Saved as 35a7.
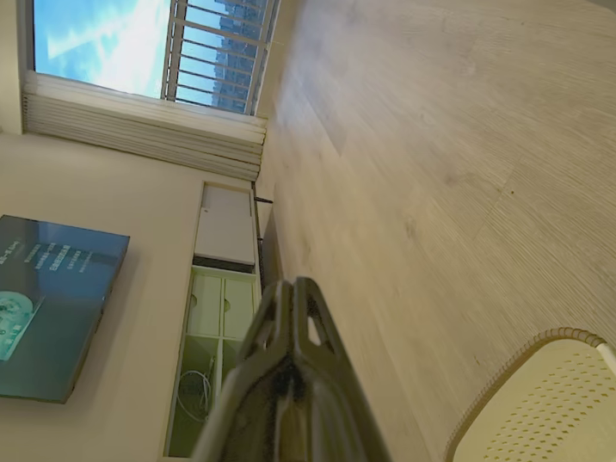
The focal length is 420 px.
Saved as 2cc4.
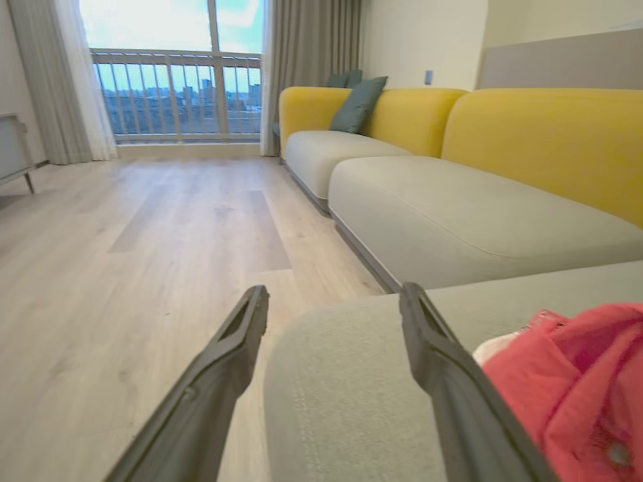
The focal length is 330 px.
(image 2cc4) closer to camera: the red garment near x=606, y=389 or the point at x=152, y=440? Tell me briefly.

Closer: the point at x=152, y=440

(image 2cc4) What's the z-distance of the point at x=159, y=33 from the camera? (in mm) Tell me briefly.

About 3338 mm from the camera.

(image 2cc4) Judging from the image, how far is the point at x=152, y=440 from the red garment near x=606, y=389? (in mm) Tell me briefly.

Somewhere around 221 mm.

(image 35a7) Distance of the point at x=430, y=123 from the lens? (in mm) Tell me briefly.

It's roughly 1071 mm from the lens.

